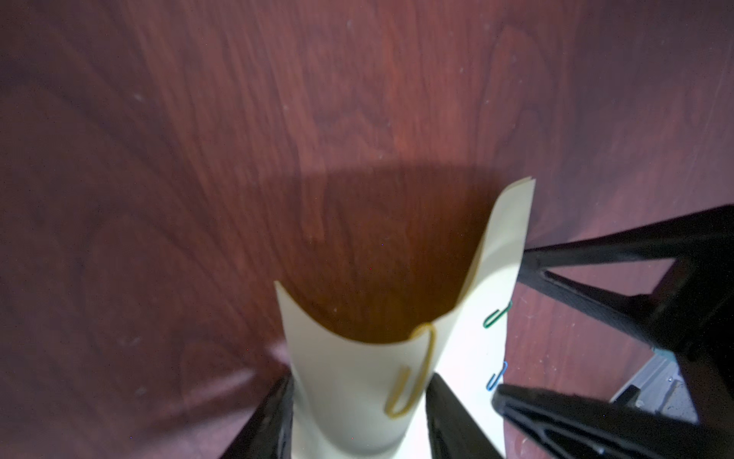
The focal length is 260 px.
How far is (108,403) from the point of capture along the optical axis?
0.229 feet

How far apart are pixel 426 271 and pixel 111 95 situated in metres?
0.104

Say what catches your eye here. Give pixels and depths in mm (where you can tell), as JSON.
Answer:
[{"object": "blue clip", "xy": [495, 377]}, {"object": "table", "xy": [199, 159], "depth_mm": 62}, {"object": "green clip", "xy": [496, 314], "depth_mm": 134}, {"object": "yellow clip", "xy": [413, 369]}, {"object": "yellow sheet", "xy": [349, 373]}]

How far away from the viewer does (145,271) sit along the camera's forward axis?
0.211ft

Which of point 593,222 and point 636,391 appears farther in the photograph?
point 636,391

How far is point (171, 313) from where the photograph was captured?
0.229 ft

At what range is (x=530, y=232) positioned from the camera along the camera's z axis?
132 mm

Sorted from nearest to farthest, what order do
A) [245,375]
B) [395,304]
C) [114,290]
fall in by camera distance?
1. [114,290]
2. [245,375]
3. [395,304]

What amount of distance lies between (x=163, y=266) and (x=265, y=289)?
26 mm

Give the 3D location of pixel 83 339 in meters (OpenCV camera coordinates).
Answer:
(-0.068, 0.024, 0.063)

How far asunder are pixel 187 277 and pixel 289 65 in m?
0.058

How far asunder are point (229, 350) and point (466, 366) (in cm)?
11.3

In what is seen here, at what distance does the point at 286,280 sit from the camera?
82 mm

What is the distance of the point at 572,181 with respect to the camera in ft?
0.447

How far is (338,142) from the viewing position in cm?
7.6

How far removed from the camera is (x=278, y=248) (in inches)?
3.05

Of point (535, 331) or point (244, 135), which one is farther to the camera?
point (535, 331)

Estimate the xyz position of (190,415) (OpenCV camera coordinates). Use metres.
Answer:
(-0.054, 0.053, 0.081)
